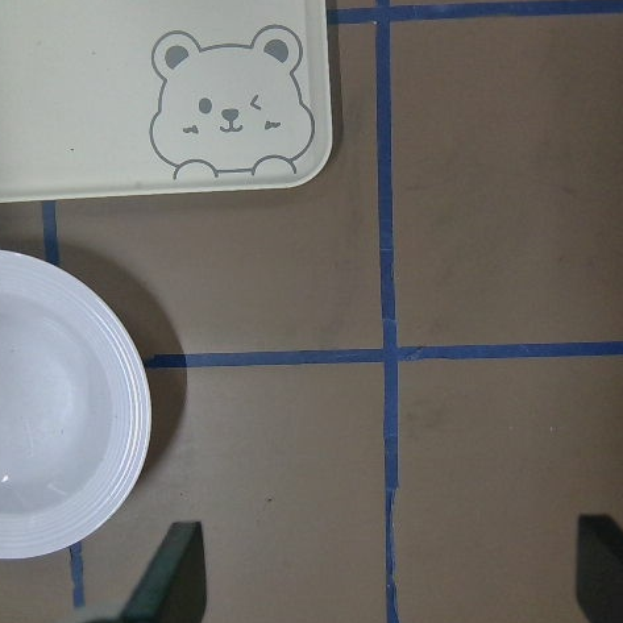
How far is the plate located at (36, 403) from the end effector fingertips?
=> My estimate: 377 millimetres.
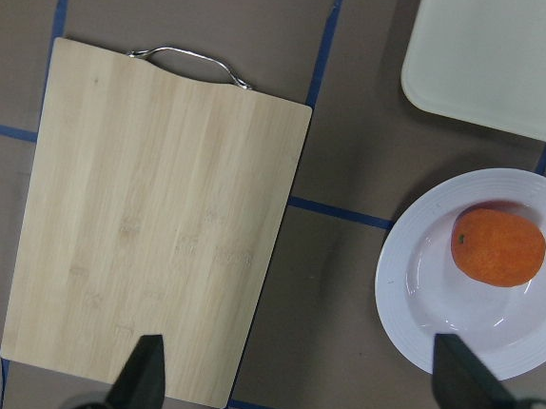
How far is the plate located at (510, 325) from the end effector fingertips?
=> My estimate: 404 millimetres.
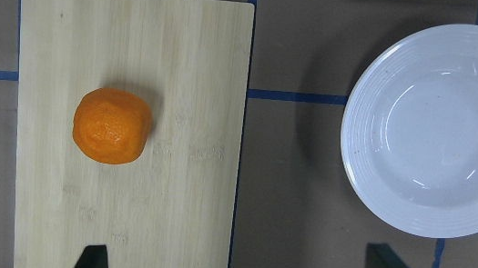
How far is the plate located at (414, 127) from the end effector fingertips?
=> My estimate: 366 millimetres.
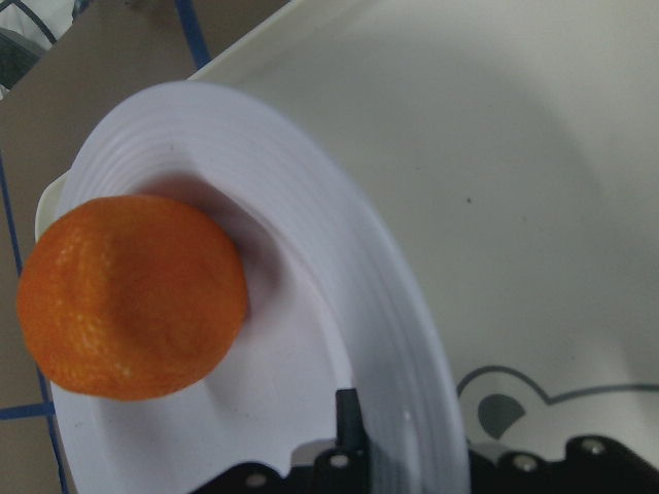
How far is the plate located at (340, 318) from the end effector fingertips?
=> My estimate: 53 millimetres.
